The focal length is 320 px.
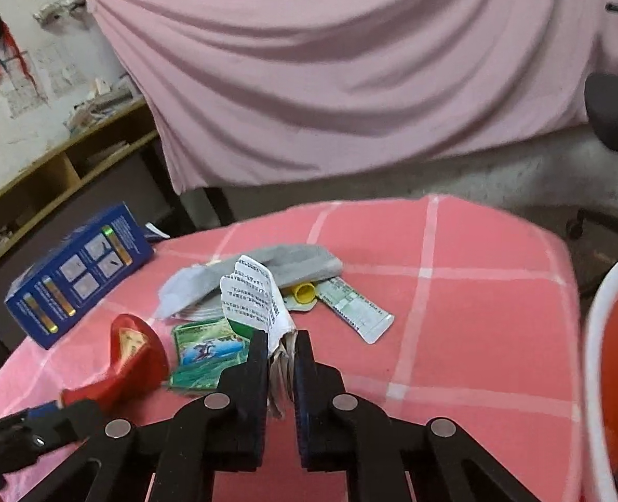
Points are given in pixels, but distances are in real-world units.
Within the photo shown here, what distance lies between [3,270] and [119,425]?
99.3 centimetres

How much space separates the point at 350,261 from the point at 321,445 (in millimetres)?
196

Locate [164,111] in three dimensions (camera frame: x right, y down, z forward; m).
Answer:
(-0.521, -0.521, 1.012)

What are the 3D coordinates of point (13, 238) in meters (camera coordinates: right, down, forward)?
(-0.789, -0.039, 0.585)

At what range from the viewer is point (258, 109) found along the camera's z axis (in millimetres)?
982

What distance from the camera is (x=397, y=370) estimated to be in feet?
0.52

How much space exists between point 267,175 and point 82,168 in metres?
0.66

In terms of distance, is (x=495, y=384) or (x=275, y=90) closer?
(x=495, y=384)

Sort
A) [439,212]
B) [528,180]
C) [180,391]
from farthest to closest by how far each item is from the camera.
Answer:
1. [528,180]
2. [439,212]
3. [180,391]

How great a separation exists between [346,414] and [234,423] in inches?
1.09

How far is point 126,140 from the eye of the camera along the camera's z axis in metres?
1.01

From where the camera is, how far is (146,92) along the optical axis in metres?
0.96

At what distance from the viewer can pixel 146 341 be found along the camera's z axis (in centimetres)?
15.7

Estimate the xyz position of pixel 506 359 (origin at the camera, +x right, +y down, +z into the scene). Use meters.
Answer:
(0.108, 0.057, 0.141)

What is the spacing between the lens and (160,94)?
98.1 centimetres

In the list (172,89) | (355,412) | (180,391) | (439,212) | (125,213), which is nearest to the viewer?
(355,412)

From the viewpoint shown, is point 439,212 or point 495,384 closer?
point 495,384

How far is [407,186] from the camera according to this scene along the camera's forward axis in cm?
108.8

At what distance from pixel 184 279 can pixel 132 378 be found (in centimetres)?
8.9

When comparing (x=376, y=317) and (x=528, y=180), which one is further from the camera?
(x=528, y=180)

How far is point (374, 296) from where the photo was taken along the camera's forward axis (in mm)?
217

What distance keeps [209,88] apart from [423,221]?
3.241ft

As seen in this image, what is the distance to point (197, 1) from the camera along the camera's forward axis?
2.529 ft
